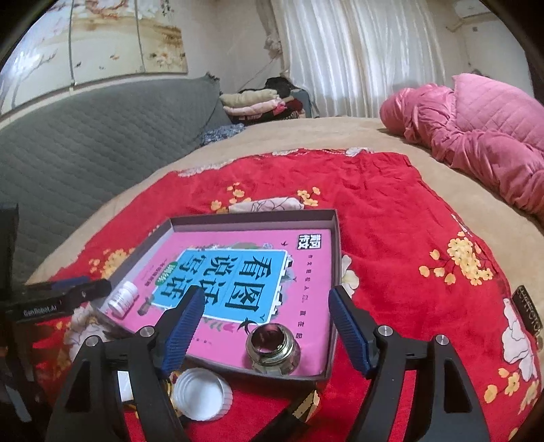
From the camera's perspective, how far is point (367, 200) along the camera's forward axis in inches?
13.44

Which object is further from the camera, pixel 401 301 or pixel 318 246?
pixel 318 246

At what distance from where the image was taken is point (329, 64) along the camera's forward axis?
1871 millimetres

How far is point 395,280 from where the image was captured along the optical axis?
194 millimetres

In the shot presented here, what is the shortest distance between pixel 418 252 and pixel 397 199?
14.0 centimetres

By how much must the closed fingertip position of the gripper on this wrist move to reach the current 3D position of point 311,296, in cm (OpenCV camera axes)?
(4.2, 2.8, 7.4)

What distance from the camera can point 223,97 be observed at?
1.607 meters

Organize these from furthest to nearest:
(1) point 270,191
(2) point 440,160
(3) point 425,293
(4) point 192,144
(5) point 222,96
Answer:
(5) point 222,96 > (4) point 192,144 > (2) point 440,160 > (1) point 270,191 > (3) point 425,293

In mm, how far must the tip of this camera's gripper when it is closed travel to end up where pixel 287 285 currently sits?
100

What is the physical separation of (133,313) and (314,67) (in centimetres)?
284.6

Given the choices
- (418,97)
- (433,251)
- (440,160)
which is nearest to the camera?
(433,251)

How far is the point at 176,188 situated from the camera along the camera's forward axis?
1.901ft

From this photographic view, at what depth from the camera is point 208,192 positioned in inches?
18.62

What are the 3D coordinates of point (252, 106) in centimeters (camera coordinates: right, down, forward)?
(-14.4, -111.6, 161.6)

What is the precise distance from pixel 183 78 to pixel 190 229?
5.228ft

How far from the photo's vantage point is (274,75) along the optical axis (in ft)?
7.046

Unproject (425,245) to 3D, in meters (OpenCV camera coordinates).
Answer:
(0.214, 0.018, 0.227)

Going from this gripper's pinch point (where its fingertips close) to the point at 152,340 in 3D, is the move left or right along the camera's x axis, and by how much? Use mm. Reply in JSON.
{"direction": "left", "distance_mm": 46}

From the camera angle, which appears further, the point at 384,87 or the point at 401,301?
the point at 384,87

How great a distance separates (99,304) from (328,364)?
0.294 meters

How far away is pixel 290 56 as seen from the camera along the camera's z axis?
1.904 metres

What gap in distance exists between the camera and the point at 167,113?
101.4 cm

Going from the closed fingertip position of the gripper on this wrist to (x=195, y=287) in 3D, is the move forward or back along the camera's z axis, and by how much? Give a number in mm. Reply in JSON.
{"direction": "back", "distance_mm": 22}

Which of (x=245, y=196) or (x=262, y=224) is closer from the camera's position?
(x=262, y=224)

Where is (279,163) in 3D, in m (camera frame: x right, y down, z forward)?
(0.030, -0.187, 0.543)

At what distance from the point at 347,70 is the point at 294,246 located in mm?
2685

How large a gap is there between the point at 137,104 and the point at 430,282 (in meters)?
1.309
